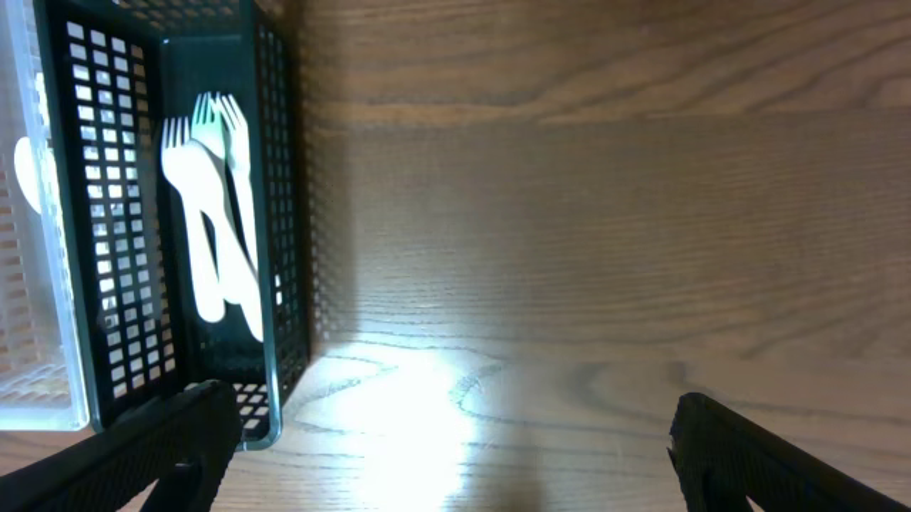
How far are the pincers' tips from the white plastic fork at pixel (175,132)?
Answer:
34.3 cm.
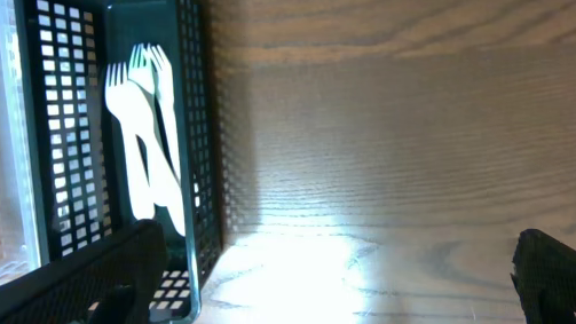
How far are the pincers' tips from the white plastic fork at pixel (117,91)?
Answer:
33.5 cm.
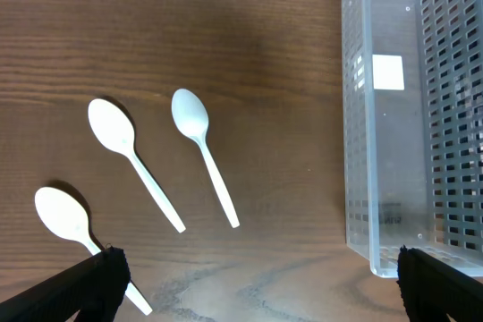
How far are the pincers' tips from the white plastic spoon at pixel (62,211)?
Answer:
28.5 cm.
